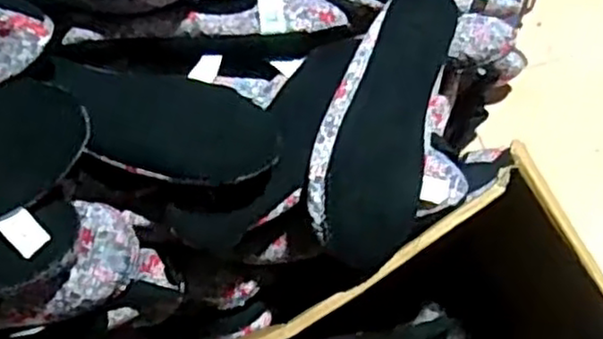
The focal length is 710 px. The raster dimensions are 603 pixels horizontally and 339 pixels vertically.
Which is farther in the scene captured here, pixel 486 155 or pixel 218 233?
pixel 486 155

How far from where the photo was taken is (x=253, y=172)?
0.561 meters

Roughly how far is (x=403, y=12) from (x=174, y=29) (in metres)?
0.197

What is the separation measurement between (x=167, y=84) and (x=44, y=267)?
17.7 centimetres

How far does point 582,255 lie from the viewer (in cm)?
57.8

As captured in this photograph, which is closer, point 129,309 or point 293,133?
point 129,309

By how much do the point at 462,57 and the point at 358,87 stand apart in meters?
0.239

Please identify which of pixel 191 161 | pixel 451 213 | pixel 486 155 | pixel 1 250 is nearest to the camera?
pixel 1 250

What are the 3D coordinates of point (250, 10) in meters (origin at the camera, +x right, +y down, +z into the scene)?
(-0.044, -0.139, 0.639)

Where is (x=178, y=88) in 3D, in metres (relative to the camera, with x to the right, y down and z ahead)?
(-0.098, -0.065, 0.592)

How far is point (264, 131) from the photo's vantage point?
1.868 feet

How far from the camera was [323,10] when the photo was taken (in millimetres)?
659

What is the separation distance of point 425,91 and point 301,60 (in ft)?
0.388

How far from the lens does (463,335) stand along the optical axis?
2.559 ft

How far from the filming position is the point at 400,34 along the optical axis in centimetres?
61.5

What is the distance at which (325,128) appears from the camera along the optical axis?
23.31 inches

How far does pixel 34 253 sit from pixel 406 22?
1.136ft

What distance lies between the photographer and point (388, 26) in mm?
621

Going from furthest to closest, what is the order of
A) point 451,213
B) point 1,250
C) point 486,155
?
1. point 486,155
2. point 451,213
3. point 1,250

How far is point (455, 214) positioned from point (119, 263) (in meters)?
0.283

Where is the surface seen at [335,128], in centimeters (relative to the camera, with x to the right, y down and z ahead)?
(2.9, -3.4, 59.1)

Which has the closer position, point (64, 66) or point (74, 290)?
point (74, 290)

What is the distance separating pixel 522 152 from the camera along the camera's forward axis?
0.635 metres
